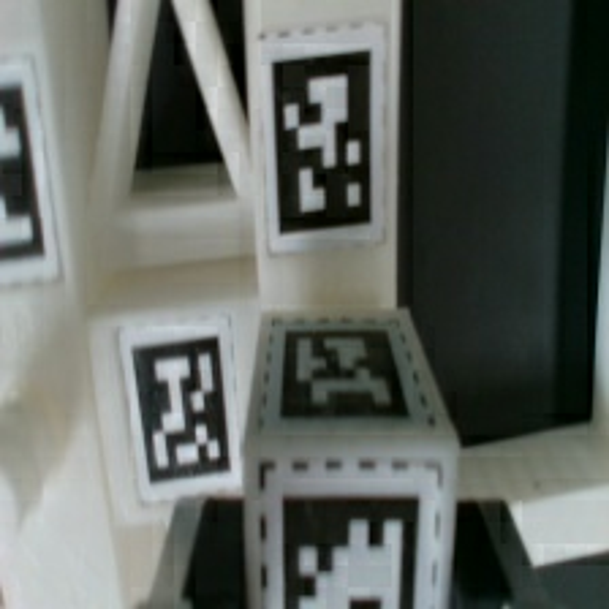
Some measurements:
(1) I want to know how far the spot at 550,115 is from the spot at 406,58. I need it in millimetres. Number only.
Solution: 64
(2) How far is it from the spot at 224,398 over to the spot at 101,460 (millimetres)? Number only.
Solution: 34
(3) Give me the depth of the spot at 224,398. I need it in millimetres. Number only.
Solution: 112
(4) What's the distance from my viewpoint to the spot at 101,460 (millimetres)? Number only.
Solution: 114
